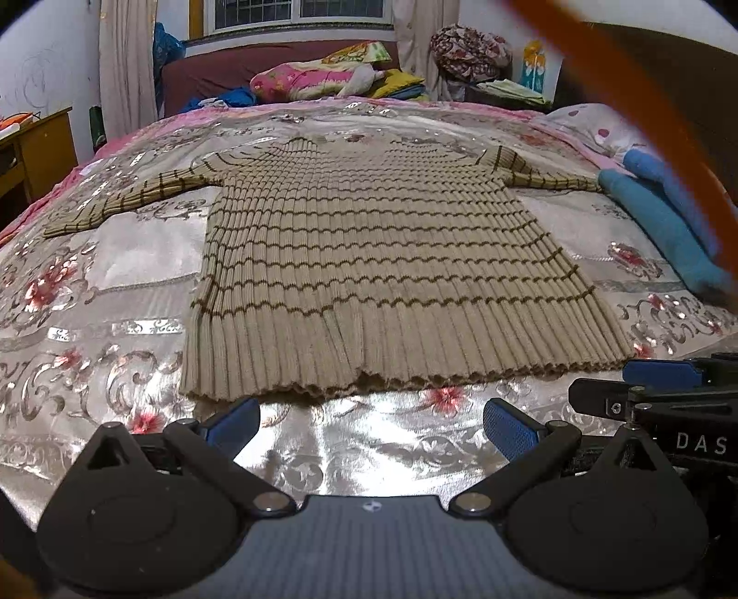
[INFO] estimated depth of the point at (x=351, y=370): 196 mm
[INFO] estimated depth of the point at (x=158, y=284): 252 mm
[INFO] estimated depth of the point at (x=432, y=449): 171 mm
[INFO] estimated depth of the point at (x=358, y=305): 229 mm
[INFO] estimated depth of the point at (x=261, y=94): 1554 mm
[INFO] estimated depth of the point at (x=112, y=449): 71 mm
